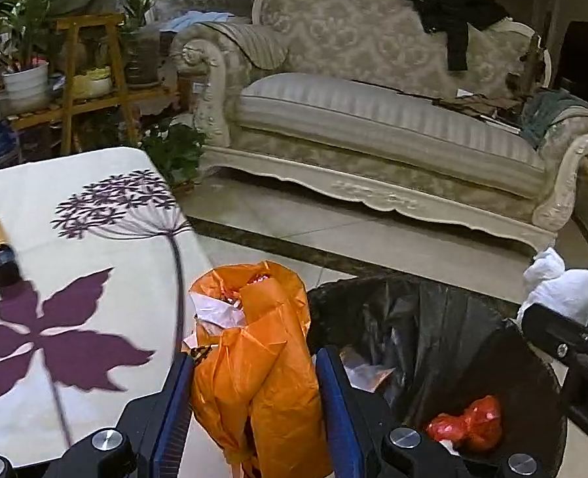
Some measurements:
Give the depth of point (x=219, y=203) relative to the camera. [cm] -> 159.9 cm
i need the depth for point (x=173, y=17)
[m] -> 2.596 m
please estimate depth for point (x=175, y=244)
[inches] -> 10.8 in
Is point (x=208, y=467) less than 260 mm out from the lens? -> Yes
